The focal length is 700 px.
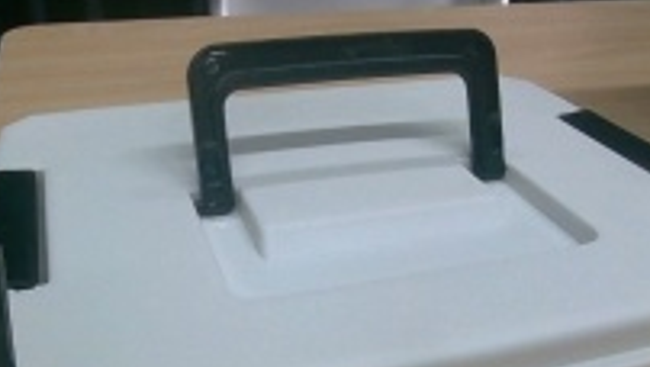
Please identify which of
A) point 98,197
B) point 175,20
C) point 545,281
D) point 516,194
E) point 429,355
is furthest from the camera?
point 175,20

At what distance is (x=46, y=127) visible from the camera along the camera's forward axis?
0.869 ft

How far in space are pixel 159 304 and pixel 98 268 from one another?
0.024m

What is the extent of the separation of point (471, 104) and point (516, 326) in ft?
0.322

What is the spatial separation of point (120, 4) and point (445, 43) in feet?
5.354

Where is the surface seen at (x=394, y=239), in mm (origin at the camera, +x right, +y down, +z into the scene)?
(20, 17, 212)

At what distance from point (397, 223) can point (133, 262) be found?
0.080 meters

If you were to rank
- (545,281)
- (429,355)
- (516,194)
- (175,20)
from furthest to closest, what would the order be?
(175,20)
(516,194)
(545,281)
(429,355)

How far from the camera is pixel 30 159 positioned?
0.790 feet

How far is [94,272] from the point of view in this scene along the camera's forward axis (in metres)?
0.183

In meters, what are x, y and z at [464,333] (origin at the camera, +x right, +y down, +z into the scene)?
(0.034, 0.037, 0.169)

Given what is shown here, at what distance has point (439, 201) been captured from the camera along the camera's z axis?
8.88 inches

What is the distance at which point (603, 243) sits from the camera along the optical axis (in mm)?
208

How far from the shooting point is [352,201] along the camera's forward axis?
0.725 ft

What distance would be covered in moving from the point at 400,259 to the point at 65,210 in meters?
0.102

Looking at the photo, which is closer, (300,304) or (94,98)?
(300,304)

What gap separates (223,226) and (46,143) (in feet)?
0.280

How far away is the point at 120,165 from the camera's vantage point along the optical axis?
9.39 inches

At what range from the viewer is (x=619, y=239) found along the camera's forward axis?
8.31 inches

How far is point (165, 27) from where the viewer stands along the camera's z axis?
1.632 feet

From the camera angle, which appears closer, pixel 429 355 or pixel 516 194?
pixel 429 355

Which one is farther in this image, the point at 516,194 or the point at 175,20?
the point at 175,20

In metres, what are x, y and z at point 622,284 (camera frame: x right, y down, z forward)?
(0.079, 0.028, 0.191)
